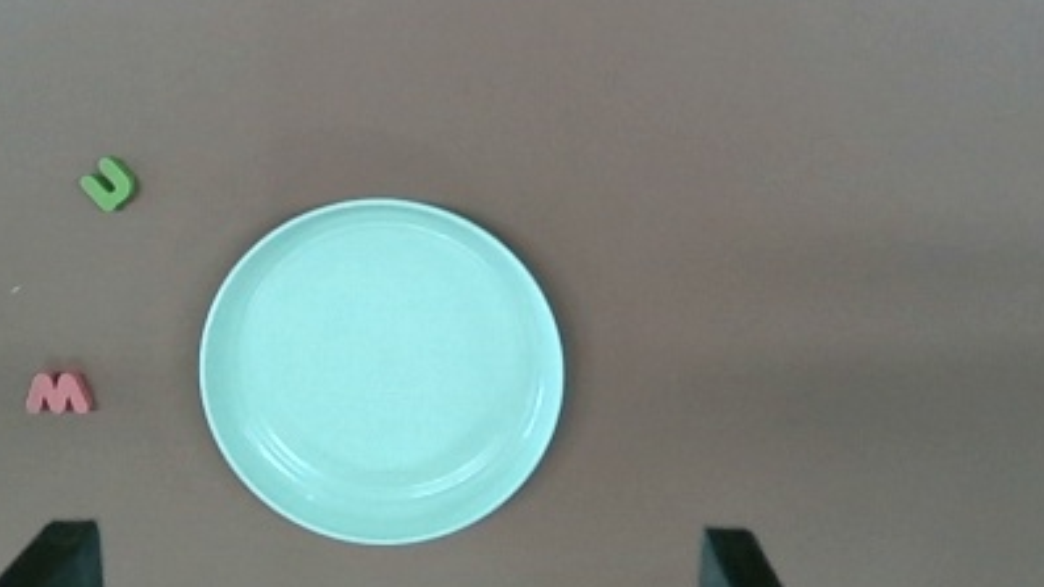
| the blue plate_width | 197 mm |
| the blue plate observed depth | 571 mm |
